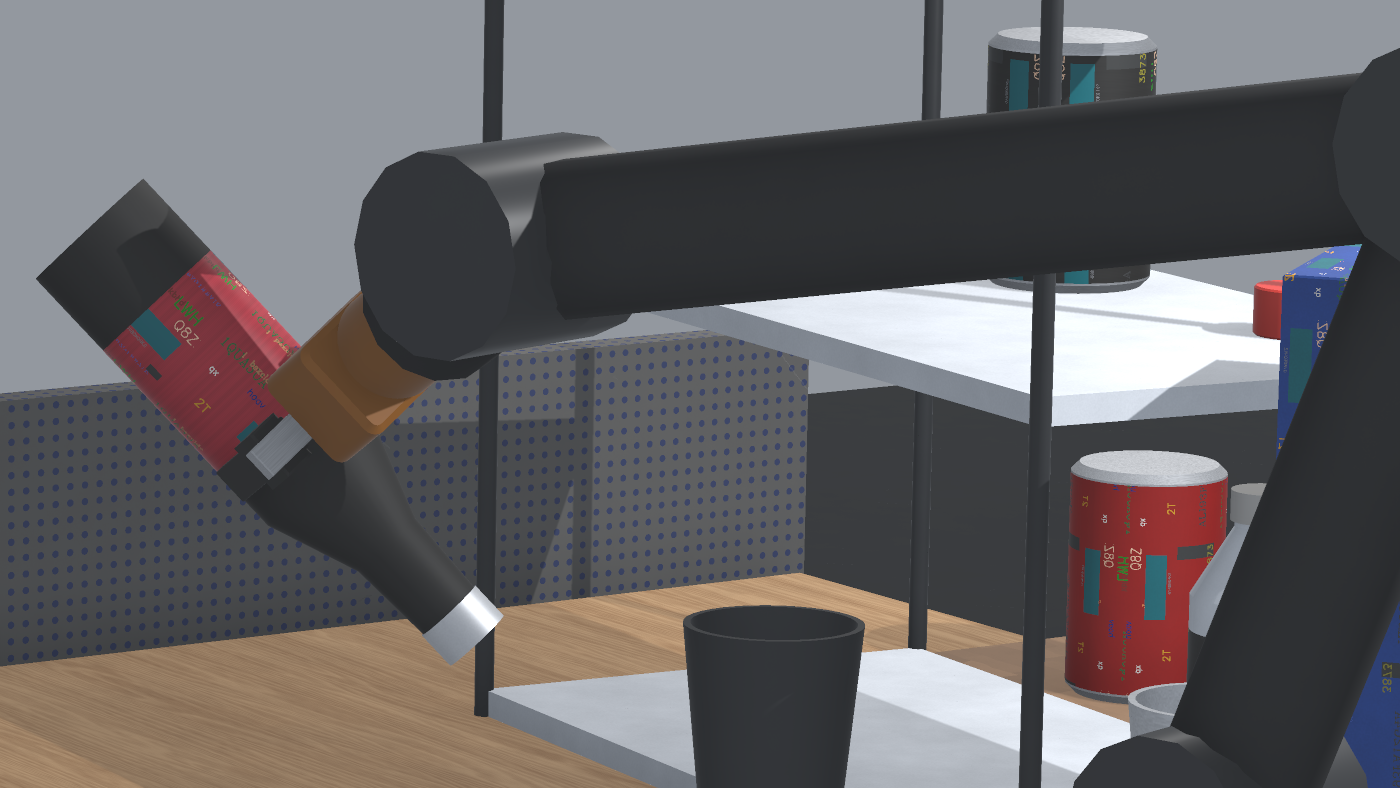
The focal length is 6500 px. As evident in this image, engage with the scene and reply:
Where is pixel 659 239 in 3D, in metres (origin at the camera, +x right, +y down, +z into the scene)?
(-0.015, -0.057, 2.405)

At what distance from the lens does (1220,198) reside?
230.4 centimetres

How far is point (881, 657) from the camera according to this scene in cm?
309.1

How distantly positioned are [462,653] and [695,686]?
96 mm

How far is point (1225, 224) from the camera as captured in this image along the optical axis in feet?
7.575

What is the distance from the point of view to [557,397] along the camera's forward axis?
327.2 cm

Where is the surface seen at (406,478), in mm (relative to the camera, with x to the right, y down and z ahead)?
(-146, 42, 3226)

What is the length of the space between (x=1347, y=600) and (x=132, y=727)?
0.810 m

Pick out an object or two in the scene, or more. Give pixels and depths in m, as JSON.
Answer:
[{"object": "can", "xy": [1137, 566], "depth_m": 3.040}]

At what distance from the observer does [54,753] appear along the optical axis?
2.908m

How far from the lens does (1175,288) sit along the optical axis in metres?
2.863

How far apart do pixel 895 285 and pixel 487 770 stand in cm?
57.0

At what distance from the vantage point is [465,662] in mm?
3121

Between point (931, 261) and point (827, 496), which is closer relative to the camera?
point (931, 261)

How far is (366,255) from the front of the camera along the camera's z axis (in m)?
2.456

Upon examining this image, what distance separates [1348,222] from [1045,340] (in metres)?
0.286

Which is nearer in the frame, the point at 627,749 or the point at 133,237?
the point at 133,237

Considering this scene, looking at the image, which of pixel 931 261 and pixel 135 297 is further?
pixel 135 297
